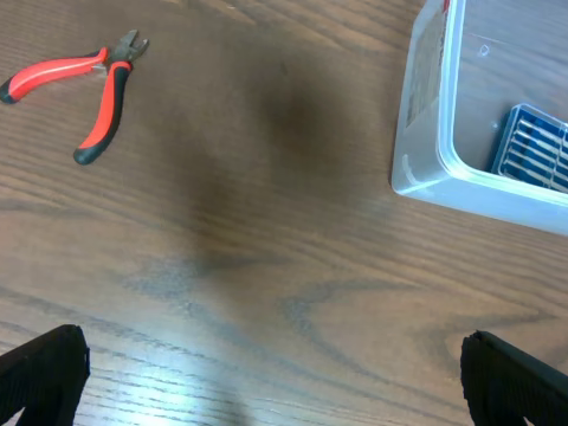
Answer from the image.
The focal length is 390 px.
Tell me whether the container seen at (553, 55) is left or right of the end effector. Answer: right
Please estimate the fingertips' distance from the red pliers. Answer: 27.8 cm
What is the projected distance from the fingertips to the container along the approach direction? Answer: 30.4 cm
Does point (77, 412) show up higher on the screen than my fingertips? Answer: no
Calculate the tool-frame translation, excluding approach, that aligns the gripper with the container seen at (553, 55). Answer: 25.2 cm right; 5.0 cm up
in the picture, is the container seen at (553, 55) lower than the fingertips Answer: no
